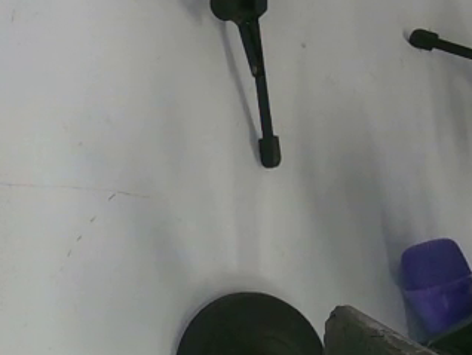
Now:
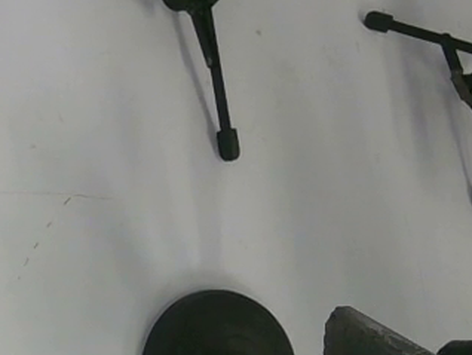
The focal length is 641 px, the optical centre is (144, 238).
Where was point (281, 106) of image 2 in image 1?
[323, 117]
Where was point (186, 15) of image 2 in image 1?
[233, 25]
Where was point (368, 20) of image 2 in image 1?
[413, 37]
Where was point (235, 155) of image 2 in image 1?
[276, 162]
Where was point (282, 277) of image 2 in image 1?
[318, 284]
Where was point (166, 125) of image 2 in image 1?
[210, 130]
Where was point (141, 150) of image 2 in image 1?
[184, 153]
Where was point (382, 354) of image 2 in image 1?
on the gripper
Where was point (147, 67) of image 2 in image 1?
[193, 74]
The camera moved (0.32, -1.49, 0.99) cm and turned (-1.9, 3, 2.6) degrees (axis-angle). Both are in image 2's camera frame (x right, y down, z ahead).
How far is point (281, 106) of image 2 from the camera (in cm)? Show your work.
Match in image 1: (323, 117)
Lens distortion: small
Corrected for the turn = (323, 117) rotated by (1.9, -3, -2.6) degrees = (282, 89)
Shift in y = 89 − 106 = -17 px
Pixels from centre = 89 − 238 = -149 px
Depth = (focal length × move down − pixels from centre × move ahead) / shift = (641 × (-1.49) − (-149) × 0.99) / (-17) = (-955.09 − (-147.51)) / (-17) = -807.58 / (-17) = 47.5 cm
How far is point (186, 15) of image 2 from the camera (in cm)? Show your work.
Match in image 1: (233, 25)
Lens distortion: small
Corrected for the turn = (233, 25) rotated by (1.9, -3, -2.6) degrees = (190, -1)
Shift in y = -1 − 15 = -16 px
Pixels from centre = -1 − 238 = -239 px
Depth = (focal length × move down − pixels from centre × move ahead) / shift = (641 × (-1.49) − (-239) × 0.99) / (-16) = (-955.09 − (-236.61)) / (-16) = -718.48 / (-16) = 44.9 cm
